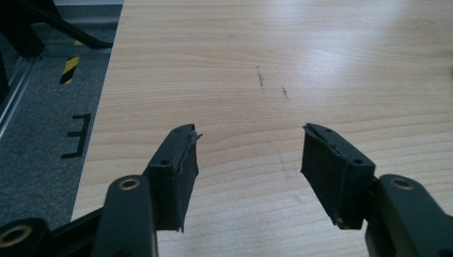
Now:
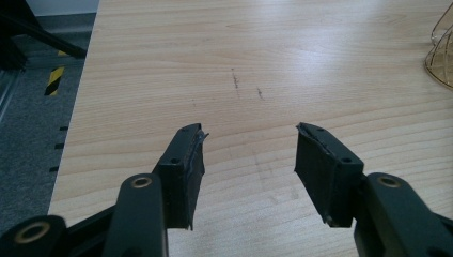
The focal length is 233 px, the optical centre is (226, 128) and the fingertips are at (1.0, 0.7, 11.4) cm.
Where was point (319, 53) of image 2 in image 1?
[345, 55]
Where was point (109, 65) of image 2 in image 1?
[135, 56]
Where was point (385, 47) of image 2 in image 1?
[412, 53]
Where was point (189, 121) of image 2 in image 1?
[214, 116]
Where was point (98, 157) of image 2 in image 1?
[125, 146]
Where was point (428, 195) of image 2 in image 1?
out of view
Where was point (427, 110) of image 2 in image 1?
out of view
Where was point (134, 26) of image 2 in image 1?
[160, 18]
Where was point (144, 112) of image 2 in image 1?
[170, 105]
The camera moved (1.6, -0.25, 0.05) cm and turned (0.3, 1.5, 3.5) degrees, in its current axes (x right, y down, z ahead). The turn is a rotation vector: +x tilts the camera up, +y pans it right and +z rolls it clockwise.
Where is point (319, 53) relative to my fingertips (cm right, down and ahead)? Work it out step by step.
Same point in image 1: (345, 55)
Lens distortion: small
Without the rotation = (345, 55) rotated by (-0.3, -1.5, -3.5) degrees = (333, 50)
Disparity in x = 333 - 319 = 14 px
Pixels from centre = 333 - 226 = 107 px
Depth = (focal length · move right - pixels from centre · move ahead) / disparity = (233 · 1.6 - 107 · 0.05) / 14 = (372.8 - 5.35) / 14 = 367.45 / 14 = 26.2 cm
Right of the camera ≈ 10.6 cm
Down from the camera ≈ -8.6 cm
From the fingertips = (right, down, depth) - fingertips = (10.6, -8.6, 26.2) - (1.0, 0.7, 11.4) = (9.6, -9.3, 14.8) cm
Between the fingers? no
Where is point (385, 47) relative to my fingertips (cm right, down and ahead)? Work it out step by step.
Same point in image 1: (412, 53)
Lens distortion: small, but the point shifts too little to triangulate reliably
Estimated depth ≈ 27.5 cm
Right of the camera ≈ 18.9 cm
Down from the camera ≈ -9.7 cm
From the fingertips = (right, down, depth) - fingertips = (18.9, -9.7, 27.5) - (1.0, 0.7, 11.4) = (17.9, -10.4, 16.1) cm
Between the fingers? no
